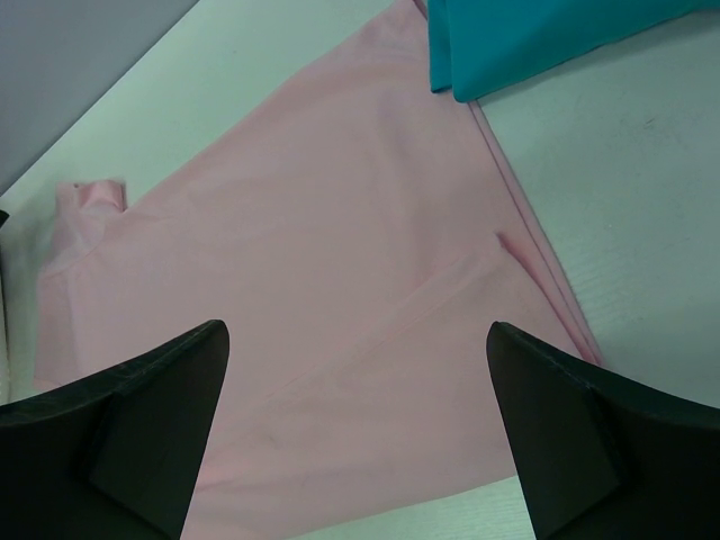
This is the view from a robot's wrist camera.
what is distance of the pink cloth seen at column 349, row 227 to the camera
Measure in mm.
334 millimetres
